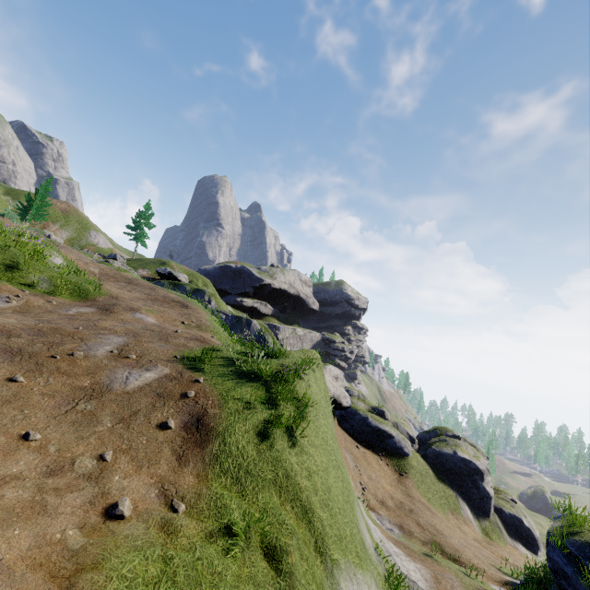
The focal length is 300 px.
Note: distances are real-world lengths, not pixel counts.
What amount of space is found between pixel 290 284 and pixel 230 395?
181ft

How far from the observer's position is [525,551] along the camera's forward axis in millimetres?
23641

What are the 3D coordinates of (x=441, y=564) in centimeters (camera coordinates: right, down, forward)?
(589, 1088, 1190)

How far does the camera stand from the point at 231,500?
5.76 meters

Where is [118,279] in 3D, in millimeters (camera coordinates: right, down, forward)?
(-15475, -1333, 25859)

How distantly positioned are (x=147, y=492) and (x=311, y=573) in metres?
3.57

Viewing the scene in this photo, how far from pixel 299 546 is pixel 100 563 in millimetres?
3717

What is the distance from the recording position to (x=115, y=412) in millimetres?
6590

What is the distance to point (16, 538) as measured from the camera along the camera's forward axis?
11.8 feet

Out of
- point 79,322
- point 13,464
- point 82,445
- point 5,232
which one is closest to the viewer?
point 13,464

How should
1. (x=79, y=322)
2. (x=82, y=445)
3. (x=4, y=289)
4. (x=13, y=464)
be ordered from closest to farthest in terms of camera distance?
(x=13, y=464) < (x=82, y=445) < (x=79, y=322) < (x=4, y=289)

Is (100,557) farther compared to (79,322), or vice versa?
(79,322)

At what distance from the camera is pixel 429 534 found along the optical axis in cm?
1639

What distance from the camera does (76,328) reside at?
10.3 meters

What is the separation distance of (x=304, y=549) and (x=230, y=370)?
210 inches

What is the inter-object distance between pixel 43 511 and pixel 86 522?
0.57 meters

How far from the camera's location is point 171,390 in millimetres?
7867

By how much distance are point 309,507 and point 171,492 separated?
3.33 meters

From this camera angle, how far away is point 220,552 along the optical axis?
15.9 ft

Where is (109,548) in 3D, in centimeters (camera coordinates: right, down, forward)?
(-249, 339, 395)

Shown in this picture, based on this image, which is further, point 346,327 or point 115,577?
point 346,327

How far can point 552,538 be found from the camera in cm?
1045

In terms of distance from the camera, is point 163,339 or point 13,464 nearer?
point 13,464
